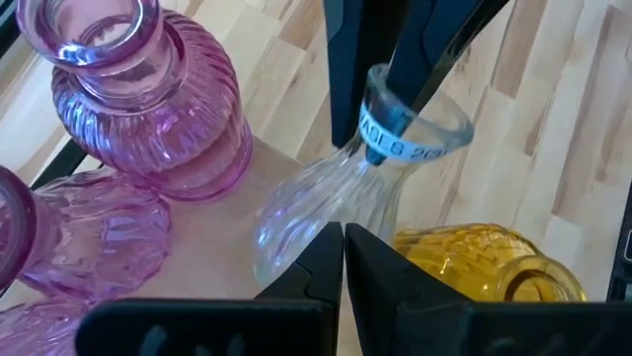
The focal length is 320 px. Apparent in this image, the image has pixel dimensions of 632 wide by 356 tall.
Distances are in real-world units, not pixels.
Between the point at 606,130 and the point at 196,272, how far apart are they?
1.743 ft

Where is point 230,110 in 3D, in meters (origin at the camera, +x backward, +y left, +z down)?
(-0.117, 0.032, -0.026)

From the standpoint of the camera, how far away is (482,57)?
0.42 metres

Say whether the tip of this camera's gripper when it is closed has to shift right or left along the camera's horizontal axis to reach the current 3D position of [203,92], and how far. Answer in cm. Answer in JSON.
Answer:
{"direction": "left", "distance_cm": 4.8}

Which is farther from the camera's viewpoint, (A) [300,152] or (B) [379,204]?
(A) [300,152]

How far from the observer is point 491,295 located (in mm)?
112

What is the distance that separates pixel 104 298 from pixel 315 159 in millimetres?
251

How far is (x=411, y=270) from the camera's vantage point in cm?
7.0

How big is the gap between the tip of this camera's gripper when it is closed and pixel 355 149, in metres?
0.03

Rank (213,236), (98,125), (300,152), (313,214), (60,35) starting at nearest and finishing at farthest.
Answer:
(60,35), (98,125), (313,214), (213,236), (300,152)

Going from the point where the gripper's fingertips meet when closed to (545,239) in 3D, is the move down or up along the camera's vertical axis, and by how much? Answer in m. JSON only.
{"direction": "down", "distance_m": 0.052}

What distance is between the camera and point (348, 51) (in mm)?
96

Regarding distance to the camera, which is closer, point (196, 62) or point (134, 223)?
point (196, 62)

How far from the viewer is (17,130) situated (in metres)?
0.32

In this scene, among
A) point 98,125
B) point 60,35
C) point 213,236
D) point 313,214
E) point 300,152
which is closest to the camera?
point 60,35

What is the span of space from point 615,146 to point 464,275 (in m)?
0.46

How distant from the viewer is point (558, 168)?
15.84 inches

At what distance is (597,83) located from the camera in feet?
1.44

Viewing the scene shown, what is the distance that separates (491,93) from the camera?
40.9 centimetres

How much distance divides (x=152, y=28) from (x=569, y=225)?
1.567 ft

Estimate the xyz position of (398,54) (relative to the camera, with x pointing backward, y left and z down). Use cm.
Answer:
(-8.9, -2.2, -3.5)

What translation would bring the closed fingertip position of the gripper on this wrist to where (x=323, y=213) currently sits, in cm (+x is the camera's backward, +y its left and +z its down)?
(-0.9, 0.8, -0.7)

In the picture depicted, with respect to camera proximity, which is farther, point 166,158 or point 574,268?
point 574,268

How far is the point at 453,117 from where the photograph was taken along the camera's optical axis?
0.325 ft

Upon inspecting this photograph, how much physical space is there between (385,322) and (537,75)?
0.49 metres

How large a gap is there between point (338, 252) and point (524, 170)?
404 mm

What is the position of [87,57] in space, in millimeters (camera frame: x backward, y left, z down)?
(-75, 55, -29)
